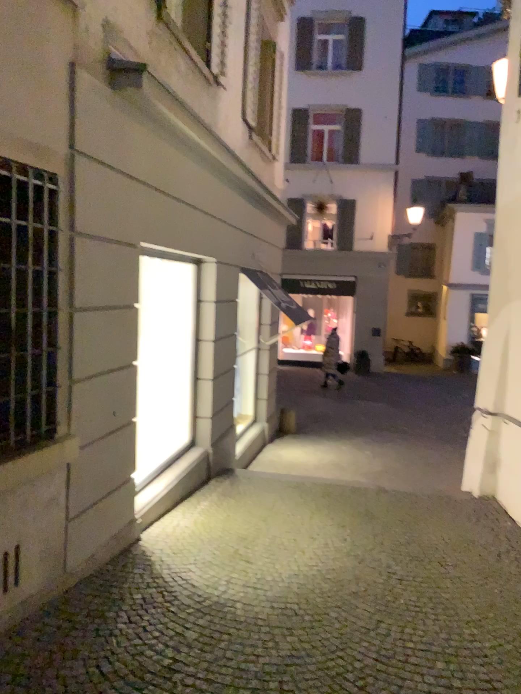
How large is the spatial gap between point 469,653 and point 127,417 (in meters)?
2.40

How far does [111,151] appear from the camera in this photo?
11.0ft

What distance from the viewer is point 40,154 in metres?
2.76

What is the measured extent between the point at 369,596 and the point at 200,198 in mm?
3332

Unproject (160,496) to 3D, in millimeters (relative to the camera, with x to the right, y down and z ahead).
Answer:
(-812, 1282, 4723)

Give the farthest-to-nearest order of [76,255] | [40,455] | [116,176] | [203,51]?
[203,51]
[116,176]
[76,255]
[40,455]

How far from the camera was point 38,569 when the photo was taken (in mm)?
3002

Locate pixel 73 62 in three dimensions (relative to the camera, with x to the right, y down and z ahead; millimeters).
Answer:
(-955, -1423, 2965)

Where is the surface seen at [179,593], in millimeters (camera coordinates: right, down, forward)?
(-472, 1494, 3393)

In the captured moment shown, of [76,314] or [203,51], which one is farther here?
[203,51]

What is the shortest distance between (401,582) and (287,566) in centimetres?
75

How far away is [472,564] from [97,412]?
9.33 ft

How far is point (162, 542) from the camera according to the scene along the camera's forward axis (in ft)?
13.4

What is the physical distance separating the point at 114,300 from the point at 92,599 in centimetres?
171

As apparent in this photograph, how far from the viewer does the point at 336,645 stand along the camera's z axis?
2982mm

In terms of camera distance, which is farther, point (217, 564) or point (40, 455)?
point (217, 564)

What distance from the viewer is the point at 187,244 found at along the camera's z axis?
4.72 meters

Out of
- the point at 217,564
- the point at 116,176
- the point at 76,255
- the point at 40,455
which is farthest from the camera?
the point at 217,564

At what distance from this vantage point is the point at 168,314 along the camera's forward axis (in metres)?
4.67

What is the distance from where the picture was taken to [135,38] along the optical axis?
12.0ft

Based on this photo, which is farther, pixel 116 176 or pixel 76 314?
pixel 116 176

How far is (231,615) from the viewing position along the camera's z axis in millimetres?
3209

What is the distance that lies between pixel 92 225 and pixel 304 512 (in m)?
3.07
